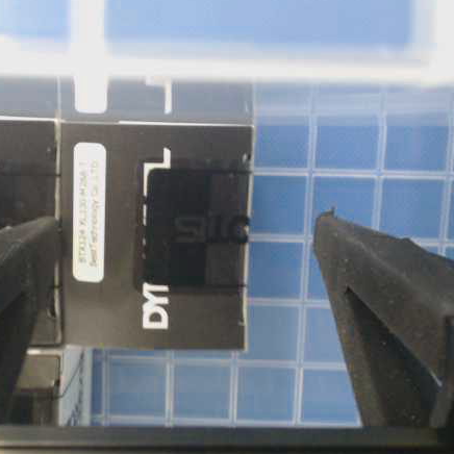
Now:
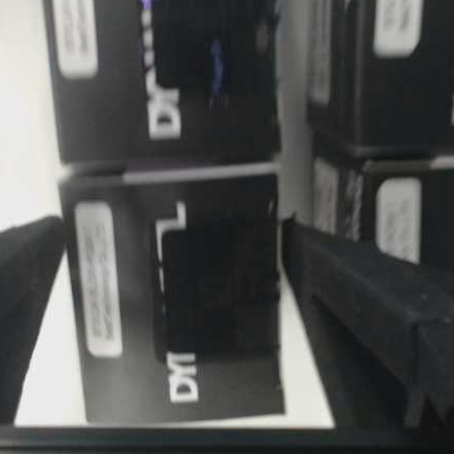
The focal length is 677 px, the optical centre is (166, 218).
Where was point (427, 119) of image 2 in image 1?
out of view
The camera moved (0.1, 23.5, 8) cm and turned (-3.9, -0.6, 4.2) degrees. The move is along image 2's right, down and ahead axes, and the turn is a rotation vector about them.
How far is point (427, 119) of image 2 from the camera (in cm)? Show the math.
Same point in image 1: out of view, so can't triangulate
Estimated depth ≈ 14.2 cm
